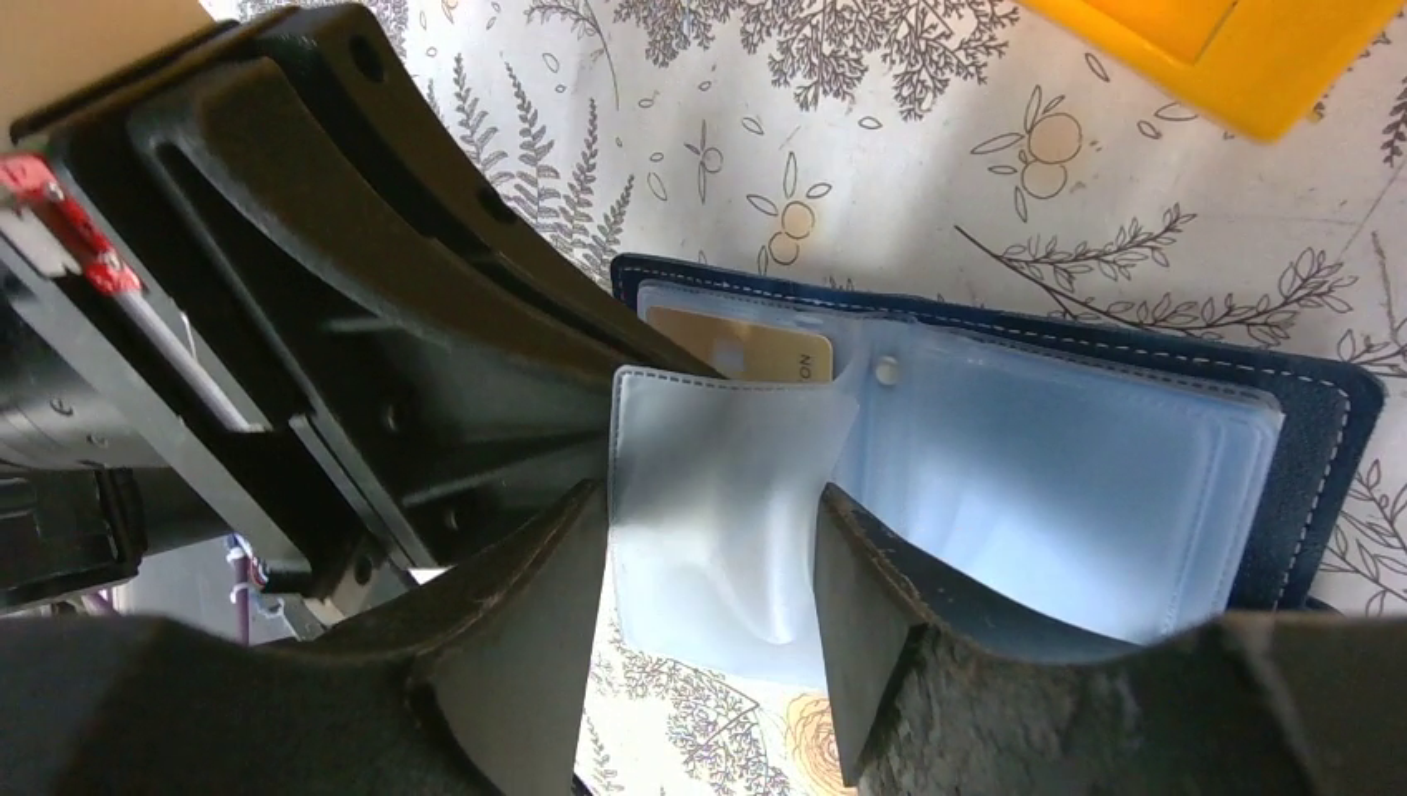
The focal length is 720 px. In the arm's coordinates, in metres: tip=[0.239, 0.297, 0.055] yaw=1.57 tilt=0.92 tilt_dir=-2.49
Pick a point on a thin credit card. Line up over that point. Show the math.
Thin credit card: at (754, 352)
Spot straight below the gripper: (706, 494)
Offset right in the picture ≈ 0.002 m
Offset up in the picture ≈ 0.028 m
Picture right, in the arm's axes = (cos(yaw), sin(yaw)) = (cos(1.57), sin(1.57)) = (0.001, 1.000)
Picture up, in the arm's axes = (-sin(yaw), cos(yaw)) = (-1.000, 0.001)
Move = offset right × picture right + offset up × picture up = 0.002 × (0.001, 1.000) + 0.028 × (-1.000, 0.001) = (-0.028, 0.002) m
Target = tip + move = (0.239, 0.297) + (-0.028, 0.002) = (0.211, 0.299) m
Distance to move = √((-0.028)² + 0.002²) = 0.028 m
Lined up before the move (within 0.02 m)? 0.028 ≥ 0.02, so no
